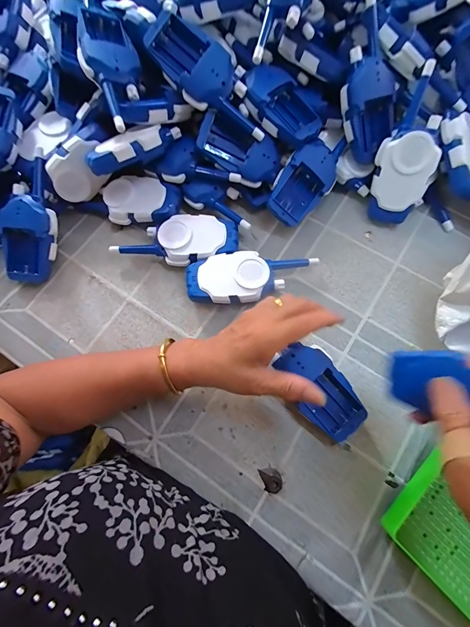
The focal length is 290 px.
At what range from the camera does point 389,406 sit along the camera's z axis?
33.1cm

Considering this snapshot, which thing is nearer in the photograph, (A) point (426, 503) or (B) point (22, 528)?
(B) point (22, 528)

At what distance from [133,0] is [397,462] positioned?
2.017 feet

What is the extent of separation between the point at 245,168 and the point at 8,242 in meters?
0.317

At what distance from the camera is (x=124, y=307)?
0.379m

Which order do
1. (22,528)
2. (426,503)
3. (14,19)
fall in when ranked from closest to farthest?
(22,528), (426,503), (14,19)

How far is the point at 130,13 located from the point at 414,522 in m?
0.633

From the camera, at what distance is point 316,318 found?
0.263 m

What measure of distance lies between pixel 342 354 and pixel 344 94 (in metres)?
0.309

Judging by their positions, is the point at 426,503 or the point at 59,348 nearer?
the point at 426,503

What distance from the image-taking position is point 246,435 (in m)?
0.333

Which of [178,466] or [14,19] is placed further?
[14,19]

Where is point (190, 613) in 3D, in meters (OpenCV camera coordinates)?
(-0.028, 0.186, 0.178)

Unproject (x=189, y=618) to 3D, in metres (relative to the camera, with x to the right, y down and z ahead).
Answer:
(-0.028, 0.186, 0.176)

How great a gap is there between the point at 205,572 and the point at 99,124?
18.50 inches

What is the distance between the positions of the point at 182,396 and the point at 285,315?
0.164 metres

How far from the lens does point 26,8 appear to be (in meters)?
0.365

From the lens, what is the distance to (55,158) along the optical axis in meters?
0.351

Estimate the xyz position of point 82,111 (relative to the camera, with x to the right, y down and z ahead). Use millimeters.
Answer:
(-189, -250, 357)

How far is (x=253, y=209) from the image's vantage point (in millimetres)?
406

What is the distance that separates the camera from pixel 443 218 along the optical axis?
1.269ft

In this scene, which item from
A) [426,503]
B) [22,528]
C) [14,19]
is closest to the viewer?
[22,528]

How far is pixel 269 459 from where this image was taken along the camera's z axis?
32.3cm
